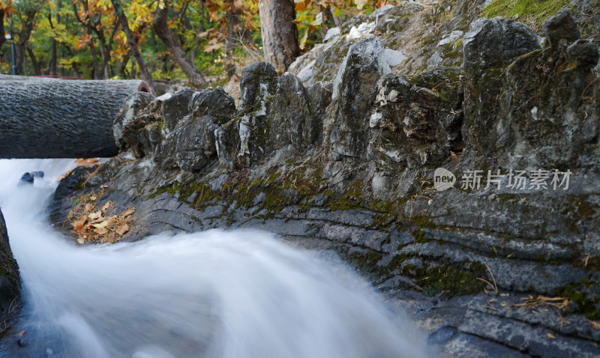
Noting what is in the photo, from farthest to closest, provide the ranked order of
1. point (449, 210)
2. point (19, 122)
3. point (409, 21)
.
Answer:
1. point (19, 122)
2. point (409, 21)
3. point (449, 210)

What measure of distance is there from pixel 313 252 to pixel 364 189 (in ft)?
1.87

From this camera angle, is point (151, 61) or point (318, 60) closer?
point (318, 60)

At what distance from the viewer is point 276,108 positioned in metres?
3.97

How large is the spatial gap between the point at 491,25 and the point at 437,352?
1.81 metres

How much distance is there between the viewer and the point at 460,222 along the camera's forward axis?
7.40 feet

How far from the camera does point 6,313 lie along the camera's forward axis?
8.43 feet

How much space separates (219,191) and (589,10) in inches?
127

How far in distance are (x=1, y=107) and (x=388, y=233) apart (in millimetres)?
5601

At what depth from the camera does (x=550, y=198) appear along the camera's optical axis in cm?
199

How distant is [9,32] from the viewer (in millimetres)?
16219

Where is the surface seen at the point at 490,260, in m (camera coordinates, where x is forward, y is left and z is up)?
(2.04, -0.95, -0.40)

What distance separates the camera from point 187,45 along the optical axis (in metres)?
18.9

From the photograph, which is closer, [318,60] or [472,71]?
[472,71]

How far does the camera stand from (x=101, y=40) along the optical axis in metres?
15.0

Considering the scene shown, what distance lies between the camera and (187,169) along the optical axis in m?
4.48

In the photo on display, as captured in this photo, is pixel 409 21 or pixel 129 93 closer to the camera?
pixel 409 21

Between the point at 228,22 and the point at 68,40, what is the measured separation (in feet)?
32.9

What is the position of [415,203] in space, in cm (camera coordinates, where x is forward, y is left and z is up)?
(254, -71, -15)

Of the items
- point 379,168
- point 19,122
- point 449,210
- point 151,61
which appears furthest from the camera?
point 151,61

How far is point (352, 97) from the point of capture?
10.3 ft

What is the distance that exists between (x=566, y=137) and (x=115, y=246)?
3.83 meters

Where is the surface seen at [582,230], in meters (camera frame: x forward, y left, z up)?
(1.84, -1.27, -0.23)
